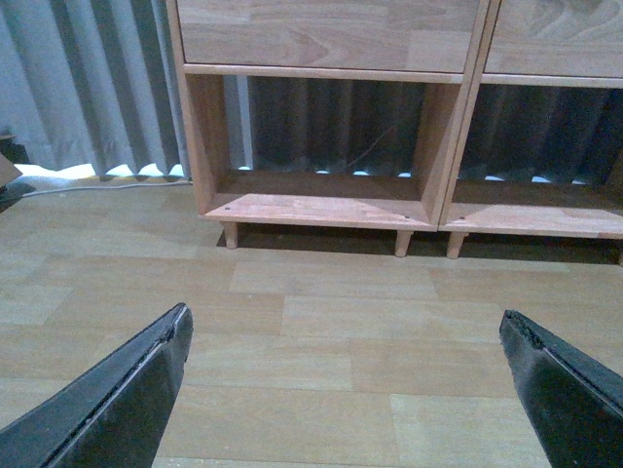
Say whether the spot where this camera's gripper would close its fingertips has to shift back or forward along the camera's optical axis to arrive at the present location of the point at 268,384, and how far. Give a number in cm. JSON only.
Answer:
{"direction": "forward", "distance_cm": 61.3}

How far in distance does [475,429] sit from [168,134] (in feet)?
3.945

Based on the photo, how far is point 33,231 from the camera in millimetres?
1112

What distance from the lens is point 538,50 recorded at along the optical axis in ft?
2.419

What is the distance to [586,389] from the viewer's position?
0.074 metres

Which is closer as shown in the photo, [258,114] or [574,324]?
[574,324]

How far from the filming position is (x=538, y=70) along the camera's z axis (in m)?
0.757

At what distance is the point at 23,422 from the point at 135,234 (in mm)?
1157

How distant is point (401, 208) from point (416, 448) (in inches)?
23.99

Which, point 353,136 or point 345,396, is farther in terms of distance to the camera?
point 353,136

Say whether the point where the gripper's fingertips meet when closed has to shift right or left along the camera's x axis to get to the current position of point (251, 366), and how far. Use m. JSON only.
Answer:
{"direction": "left", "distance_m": 0.124}

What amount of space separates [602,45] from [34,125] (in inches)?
59.54

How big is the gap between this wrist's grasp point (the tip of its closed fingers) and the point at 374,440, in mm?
615

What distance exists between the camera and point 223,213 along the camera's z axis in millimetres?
1004

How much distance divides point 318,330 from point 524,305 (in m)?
0.497

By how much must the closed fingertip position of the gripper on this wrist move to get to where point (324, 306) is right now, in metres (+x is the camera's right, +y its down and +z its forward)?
(0.022, 0.132, 0.793)

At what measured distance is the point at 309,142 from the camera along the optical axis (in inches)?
48.02

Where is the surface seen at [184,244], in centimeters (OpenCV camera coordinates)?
(-35.5, 1.3, 108.8)

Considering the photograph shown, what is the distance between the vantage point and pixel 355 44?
742 mm

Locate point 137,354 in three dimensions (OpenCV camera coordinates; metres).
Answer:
(-0.035, 0.023, 0.079)

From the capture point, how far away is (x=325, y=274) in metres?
0.992

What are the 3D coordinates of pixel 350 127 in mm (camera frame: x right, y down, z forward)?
(122, -343, 1187)

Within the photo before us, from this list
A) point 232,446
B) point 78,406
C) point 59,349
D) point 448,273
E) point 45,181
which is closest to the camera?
point 78,406

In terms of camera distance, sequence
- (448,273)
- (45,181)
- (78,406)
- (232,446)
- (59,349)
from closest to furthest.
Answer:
1. (78,406)
2. (232,446)
3. (59,349)
4. (448,273)
5. (45,181)

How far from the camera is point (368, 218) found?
1005 millimetres

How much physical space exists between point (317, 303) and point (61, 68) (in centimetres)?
101.6
